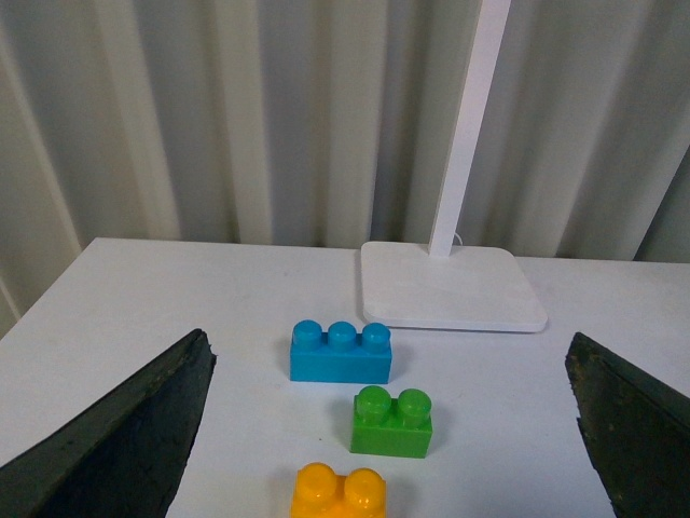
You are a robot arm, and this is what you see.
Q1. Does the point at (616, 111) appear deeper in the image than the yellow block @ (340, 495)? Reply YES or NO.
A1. YES.

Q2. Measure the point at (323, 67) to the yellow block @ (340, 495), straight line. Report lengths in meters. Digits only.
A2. 0.51

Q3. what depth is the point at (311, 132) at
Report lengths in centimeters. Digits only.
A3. 63

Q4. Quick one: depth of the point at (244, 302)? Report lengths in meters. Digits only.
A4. 0.53

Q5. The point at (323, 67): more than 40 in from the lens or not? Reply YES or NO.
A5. NO.

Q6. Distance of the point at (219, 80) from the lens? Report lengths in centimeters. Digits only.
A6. 58

